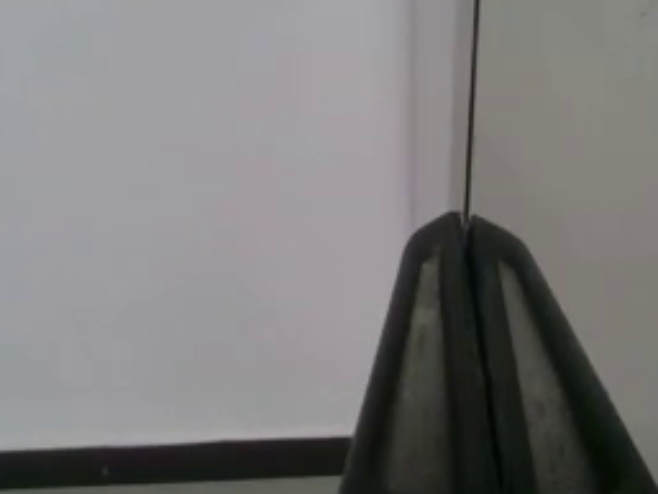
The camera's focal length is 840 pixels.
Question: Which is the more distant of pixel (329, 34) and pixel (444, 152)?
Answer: Farther: pixel (329, 34)

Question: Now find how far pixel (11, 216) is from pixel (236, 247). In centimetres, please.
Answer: About 18.9 cm, straight-line.

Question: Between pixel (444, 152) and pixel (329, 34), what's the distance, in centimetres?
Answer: Looks like 25.1 cm.

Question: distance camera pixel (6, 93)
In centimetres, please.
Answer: Estimated at 66.7 cm.

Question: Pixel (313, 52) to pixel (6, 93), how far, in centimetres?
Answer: Approximately 23.8 cm.

